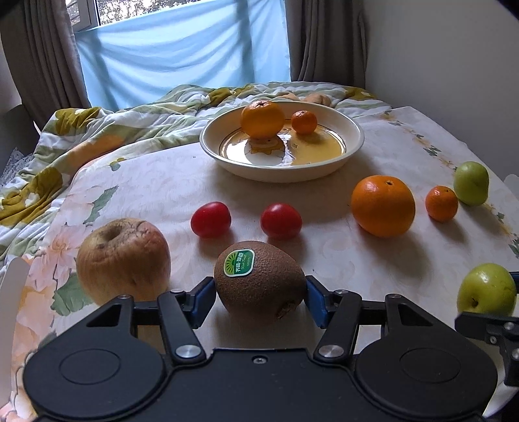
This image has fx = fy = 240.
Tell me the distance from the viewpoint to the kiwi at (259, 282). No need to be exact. roughly 12 centimetres
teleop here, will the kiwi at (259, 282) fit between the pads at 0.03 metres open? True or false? false
